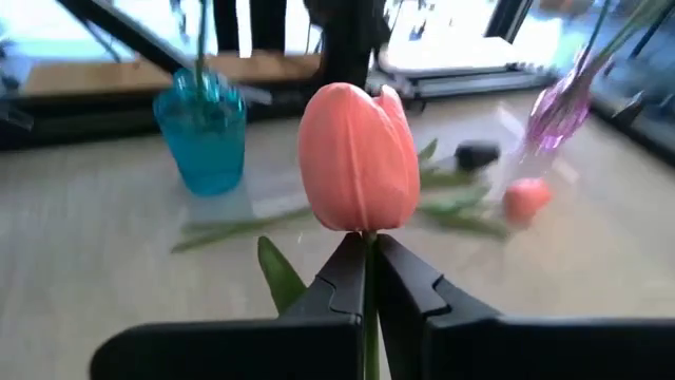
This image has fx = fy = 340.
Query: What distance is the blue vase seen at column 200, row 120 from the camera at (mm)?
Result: 261
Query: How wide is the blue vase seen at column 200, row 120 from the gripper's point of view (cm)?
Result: 6.5
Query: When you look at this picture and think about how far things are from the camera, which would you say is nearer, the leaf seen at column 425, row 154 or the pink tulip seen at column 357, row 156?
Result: pink tulip
